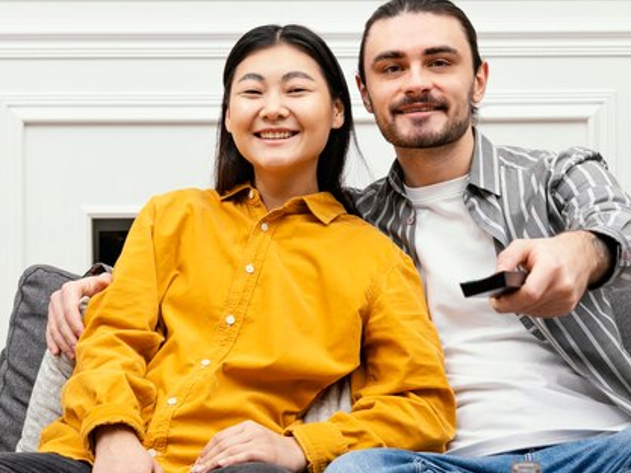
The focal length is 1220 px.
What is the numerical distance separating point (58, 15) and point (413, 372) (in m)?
1.44

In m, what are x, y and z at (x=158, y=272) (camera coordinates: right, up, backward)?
(-0.24, -0.06, -1.86)

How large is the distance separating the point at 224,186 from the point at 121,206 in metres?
0.84

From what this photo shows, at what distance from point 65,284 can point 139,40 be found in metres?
1.01

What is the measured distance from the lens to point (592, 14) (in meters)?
2.76

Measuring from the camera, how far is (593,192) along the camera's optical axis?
5.87 ft

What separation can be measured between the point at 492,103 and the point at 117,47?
864mm

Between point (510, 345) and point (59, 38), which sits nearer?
point (510, 345)

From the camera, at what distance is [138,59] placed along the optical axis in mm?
2776

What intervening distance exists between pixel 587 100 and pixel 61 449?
1.56 m

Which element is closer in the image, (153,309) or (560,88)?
(153,309)

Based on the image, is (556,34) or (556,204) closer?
(556,204)

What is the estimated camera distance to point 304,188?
1990 mm

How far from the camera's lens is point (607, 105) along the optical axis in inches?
109

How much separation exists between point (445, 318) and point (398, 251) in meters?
0.12

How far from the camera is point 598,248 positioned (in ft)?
5.29

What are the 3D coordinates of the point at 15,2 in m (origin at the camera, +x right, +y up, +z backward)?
(-0.68, 0.53, -2.75)

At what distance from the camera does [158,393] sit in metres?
1.76

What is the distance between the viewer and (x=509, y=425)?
176 centimetres

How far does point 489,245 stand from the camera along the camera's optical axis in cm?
188

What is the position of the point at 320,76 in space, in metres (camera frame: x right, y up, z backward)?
(0.01, 0.26, -1.96)
